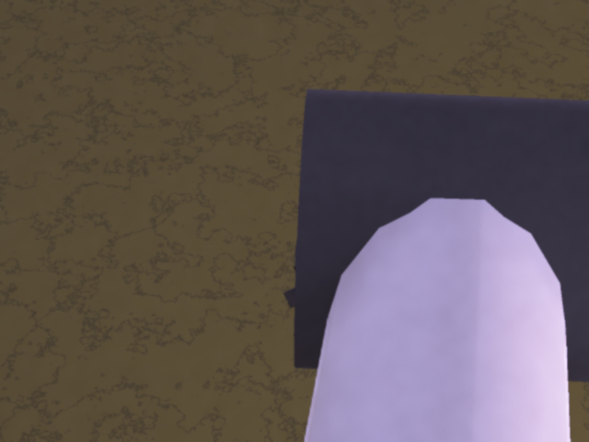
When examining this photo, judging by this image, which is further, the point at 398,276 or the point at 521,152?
the point at 521,152

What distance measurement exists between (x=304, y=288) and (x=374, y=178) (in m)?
0.05

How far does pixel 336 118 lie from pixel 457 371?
12.7 cm

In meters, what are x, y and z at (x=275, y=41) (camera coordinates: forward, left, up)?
(2.413, 0.034, 0.326)

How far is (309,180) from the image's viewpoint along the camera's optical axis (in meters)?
0.46

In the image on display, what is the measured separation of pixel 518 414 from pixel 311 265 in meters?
0.11

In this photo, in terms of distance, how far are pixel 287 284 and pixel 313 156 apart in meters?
1.49

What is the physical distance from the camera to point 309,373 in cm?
182.9

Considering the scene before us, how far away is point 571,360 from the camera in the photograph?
0.48 metres

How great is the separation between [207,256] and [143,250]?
0.325ft

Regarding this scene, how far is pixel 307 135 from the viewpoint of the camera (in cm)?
47.2

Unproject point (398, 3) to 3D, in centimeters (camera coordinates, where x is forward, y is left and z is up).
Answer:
(251.1, -19.6, 41.3)

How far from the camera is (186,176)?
2.13 meters

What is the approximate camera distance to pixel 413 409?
374 mm

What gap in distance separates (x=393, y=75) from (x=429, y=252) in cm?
193.1

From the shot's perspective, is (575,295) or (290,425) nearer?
(575,295)

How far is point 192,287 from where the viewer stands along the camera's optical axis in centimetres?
194.9

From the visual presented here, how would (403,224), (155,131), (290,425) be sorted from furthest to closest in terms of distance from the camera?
(155,131)
(290,425)
(403,224)

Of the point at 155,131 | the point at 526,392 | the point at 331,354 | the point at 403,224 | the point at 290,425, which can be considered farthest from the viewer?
the point at 155,131

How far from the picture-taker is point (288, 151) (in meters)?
2.18

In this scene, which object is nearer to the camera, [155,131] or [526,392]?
[526,392]

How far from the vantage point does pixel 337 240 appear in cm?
46.0

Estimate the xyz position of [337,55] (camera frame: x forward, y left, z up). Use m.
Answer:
(2.383, -0.077, 0.297)
